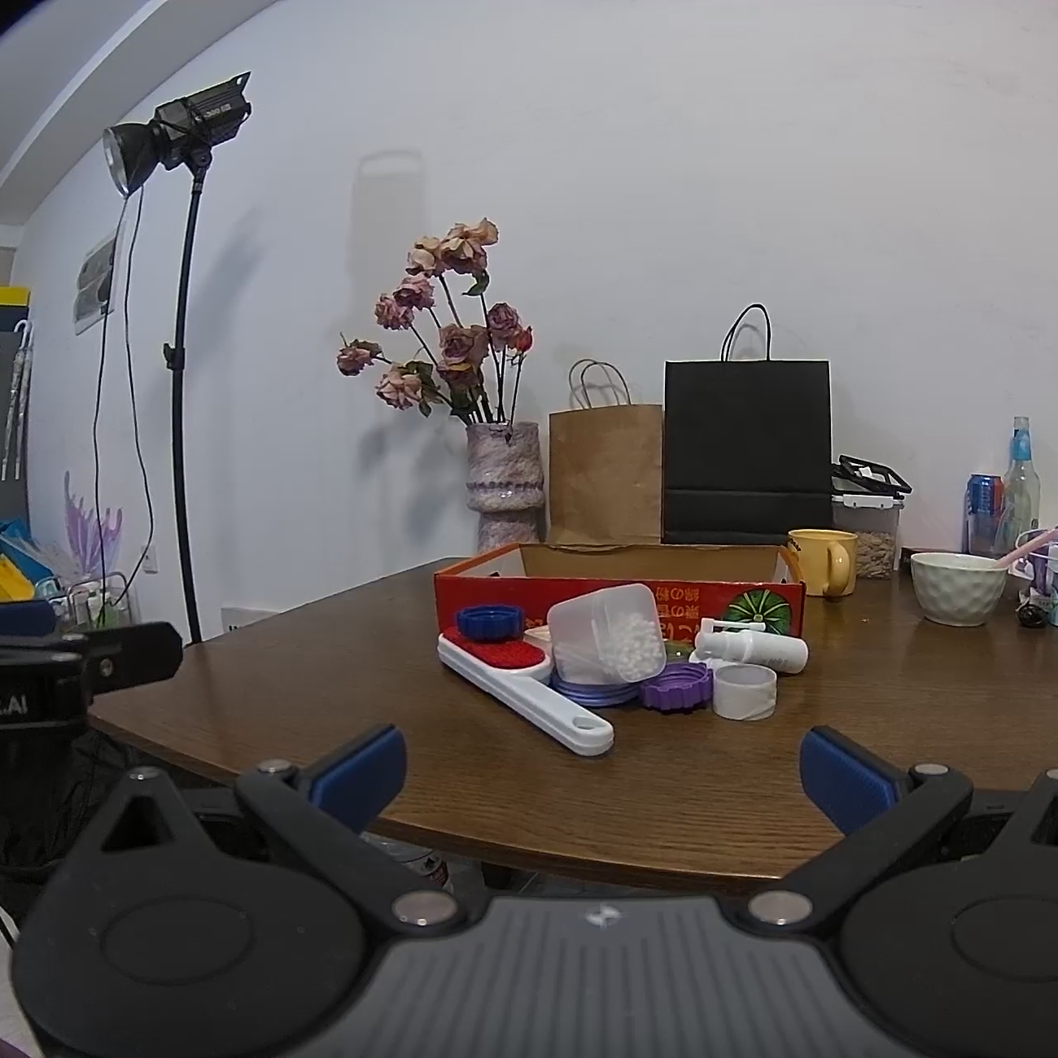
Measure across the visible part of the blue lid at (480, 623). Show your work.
Physical span ≈ 5.4 cm
Edge pixels: (456, 623), (524, 623)
Span in pixels = 524 - 456 = 68 px
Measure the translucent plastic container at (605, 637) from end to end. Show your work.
Physical span ≈ 6.4 cm
Edge pixels: (597, 590), (615, 684)
Span in pixels = √((615 - 597)² + (684 - 590)²) = 96 px
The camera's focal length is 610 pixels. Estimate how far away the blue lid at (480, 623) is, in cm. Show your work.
Depth = focal length · physical span / span in pixels = 610 · 5.4 / 68 = 48.4 cm
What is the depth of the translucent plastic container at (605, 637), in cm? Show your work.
Depth = focal length · physical span / span in pixels = 610 · 6.4 / 96 = 40.7 cm
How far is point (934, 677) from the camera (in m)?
0.447
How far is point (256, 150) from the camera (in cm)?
110.3
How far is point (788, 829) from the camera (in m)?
0.265
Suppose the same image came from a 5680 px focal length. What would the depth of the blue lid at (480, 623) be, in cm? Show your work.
Depth = focal length · physical span / span in pixels = 5680 · 5.4 / 68 = 451.1 cm
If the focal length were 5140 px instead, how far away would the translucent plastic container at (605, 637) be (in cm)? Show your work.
Depth = focal length · physical span / span in pixels = 5140 · 6.4 / 96 = 342.7 cm
